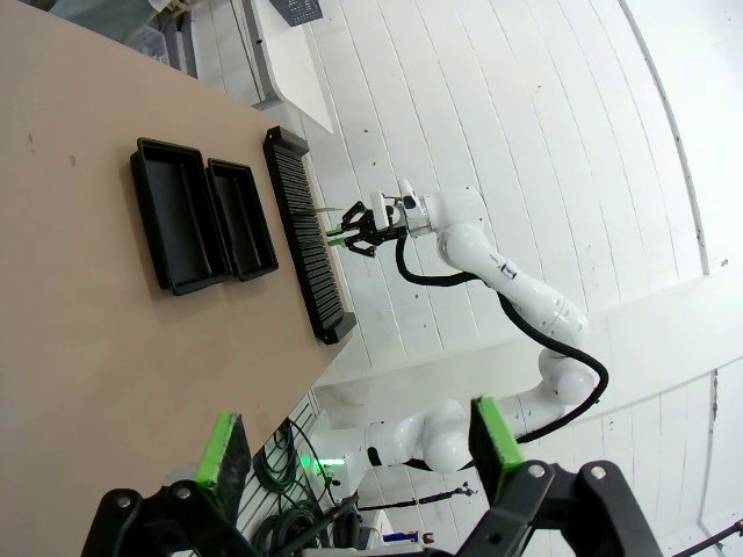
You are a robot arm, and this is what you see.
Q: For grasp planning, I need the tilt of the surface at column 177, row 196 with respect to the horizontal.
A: approx. 2°
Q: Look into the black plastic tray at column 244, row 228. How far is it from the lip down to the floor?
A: approx. 2.5 cm
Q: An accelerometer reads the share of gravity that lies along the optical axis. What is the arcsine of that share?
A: approx. 11°
